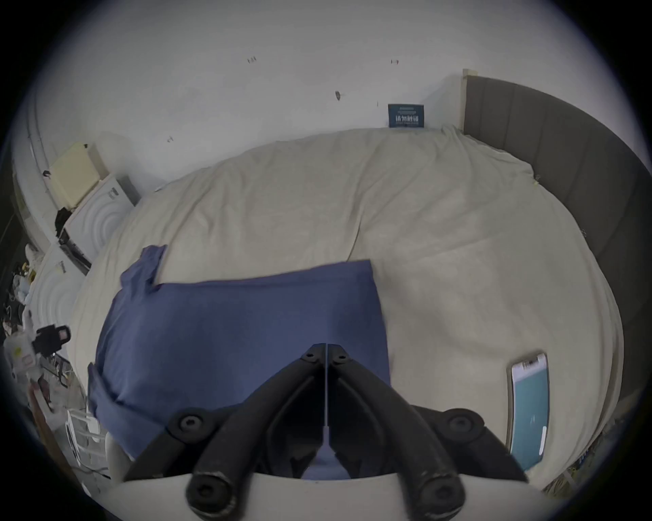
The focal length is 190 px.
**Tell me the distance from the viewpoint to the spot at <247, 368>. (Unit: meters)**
0.191m

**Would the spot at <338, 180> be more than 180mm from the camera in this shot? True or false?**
True

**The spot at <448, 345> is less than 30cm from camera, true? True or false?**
True

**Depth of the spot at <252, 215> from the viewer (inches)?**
15.1in

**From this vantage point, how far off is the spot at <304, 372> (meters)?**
0.076m

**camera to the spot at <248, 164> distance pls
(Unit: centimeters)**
62.6cm

